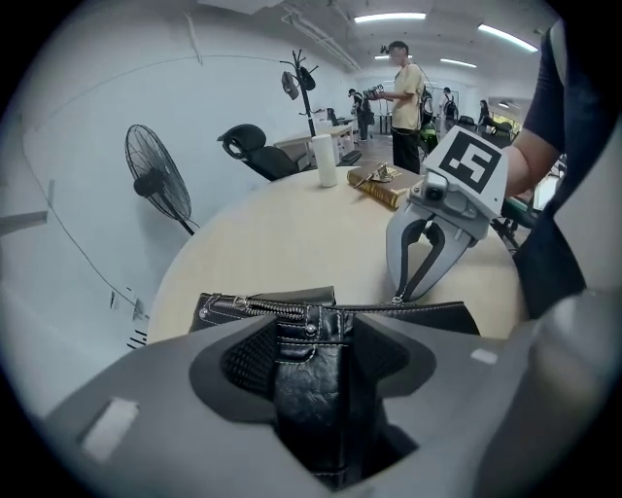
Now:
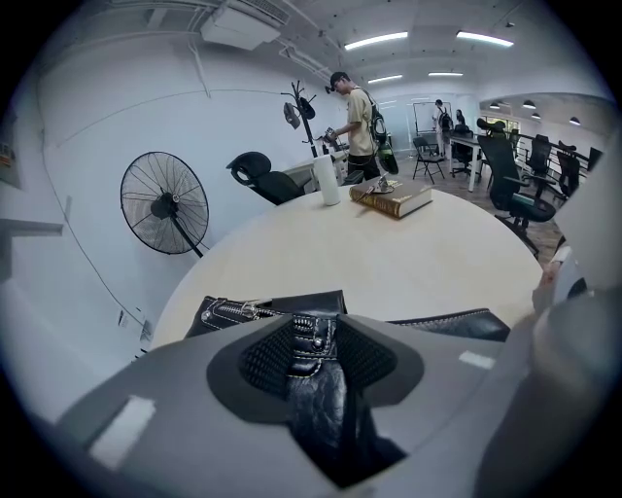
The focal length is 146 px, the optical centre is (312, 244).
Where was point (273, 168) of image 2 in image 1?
[268, 143]
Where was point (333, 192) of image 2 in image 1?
[331, 174]
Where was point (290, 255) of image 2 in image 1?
[284, 239]
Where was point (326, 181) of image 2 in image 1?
[323, 161]
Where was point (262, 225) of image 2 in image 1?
[255, 203]
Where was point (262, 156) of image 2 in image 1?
[257, 129]
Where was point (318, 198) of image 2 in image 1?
[314, 179]
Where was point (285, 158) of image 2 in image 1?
[280, 129]
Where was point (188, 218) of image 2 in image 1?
[176, 193]
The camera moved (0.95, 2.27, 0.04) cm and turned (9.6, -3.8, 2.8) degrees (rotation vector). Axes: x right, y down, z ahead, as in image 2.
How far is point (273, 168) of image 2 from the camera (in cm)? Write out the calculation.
In image 1: (268, 143)
Lens distortion: too large to triangulate
Estimated depth: about 191.5 cm
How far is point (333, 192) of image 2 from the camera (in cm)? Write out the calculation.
In image 1: (331, 174)
Lens distortion: small
Without the rotation = (331, 174) rotated by (-9.6, 3.8, -2.8) degrees = (337, 201)
Parallax in y = 201 - 192 = 9 px, too small to triangulate
Estimated depth: about 49.4 cm
